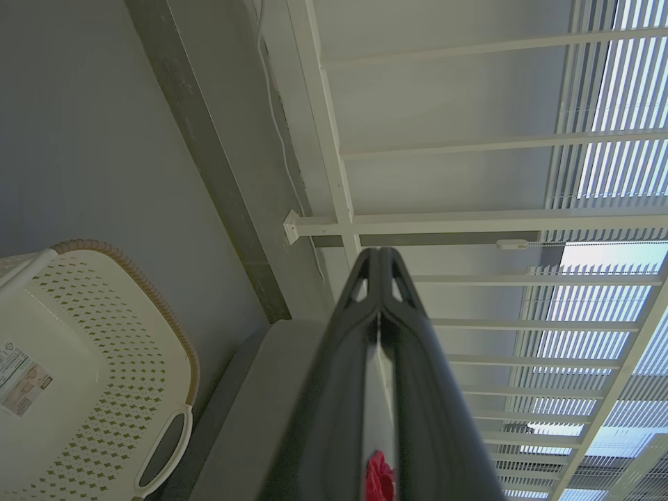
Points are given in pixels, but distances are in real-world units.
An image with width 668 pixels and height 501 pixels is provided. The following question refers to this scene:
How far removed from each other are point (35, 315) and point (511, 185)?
1.043 metres

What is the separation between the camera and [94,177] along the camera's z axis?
1.641 feet

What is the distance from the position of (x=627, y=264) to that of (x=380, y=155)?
78.4 centimetres

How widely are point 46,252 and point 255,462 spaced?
1.374 feet

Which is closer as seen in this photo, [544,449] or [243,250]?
[243,250]

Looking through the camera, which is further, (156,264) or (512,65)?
(512,65)

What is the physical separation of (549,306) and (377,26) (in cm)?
93.8

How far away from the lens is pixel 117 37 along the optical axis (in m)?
0.523

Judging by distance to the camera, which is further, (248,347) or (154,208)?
(248,347)

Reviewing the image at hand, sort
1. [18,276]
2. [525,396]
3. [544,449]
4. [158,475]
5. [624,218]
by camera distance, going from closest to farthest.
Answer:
[18,276], [158,475], [624,218], [525,396], [544,449]

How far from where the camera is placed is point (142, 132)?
1.880 feet

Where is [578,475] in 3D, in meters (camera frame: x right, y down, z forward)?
(1.389, 1.290, 1.789)

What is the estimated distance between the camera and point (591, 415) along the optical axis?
1.268 meters

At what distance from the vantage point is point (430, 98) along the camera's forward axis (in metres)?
0.848

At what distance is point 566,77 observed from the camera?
2.173 ft

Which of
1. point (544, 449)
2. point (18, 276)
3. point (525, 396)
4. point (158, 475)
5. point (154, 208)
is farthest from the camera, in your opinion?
point (544, 449)

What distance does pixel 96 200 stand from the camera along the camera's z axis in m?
0.502

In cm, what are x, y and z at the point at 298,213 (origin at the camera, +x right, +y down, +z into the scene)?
(-9.9, -10.7, 98.8)

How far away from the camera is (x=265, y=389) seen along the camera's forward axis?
63.5 cm

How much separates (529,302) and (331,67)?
0.884 metres

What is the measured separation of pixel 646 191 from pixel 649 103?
0.222 m

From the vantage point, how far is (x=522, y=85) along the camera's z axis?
770 millimetres

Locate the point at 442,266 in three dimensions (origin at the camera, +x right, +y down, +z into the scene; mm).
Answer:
(356, 53, 1080)
